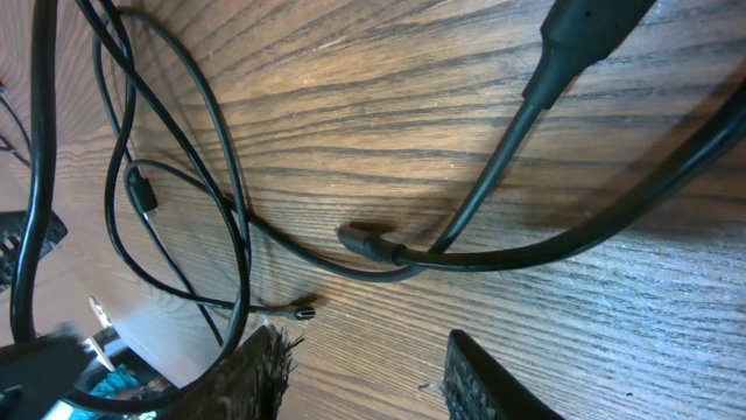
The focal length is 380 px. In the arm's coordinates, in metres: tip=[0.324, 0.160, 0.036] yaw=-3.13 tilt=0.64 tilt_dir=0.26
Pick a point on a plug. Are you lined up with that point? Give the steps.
Plug: pixel (586, 27)
Where the gripper would land, going straight down: (433, 272)
Offset right in the picture ≈ 0.024 m
Offset up in the picture ≈ 0.071 m
Picture right, in the arm's axes = (cos(yaw), sin(yaw)) = (cos(-3.13), sin(-3.13)) = (-1.000, -0.012)
Picture up, in the arm's axes = (-sin(yaw), cos(yaw)) = (0.012, -1.000)
Move = offset right × picture right + offset up × picture up = 0.024 × (-1.000, -0.012) + 0.071 × (0.012, -1.000) = (-0.023, -0.071) m
New position = tip + move = (0.324, 0.160) + (-0.023, -0.071) = (0.301, 0.089) m
Length of the move = √((-0.023)² + (-0.071)²) = 0.075 m
Lined up (within 0.02 m)? 0.075 ≥ 0.02, so no
